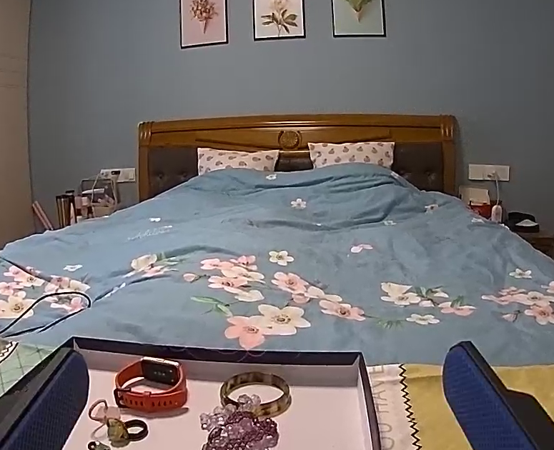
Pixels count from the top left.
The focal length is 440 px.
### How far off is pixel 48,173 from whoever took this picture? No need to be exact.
2.8 m.

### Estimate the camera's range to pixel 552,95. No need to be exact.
2.2 m.

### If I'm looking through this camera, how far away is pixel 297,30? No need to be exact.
2.3 m.

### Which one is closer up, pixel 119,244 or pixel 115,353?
Pixel 115,353.

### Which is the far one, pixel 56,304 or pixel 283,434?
Pixel 56,304.

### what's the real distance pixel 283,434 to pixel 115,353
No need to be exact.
0.2 m.

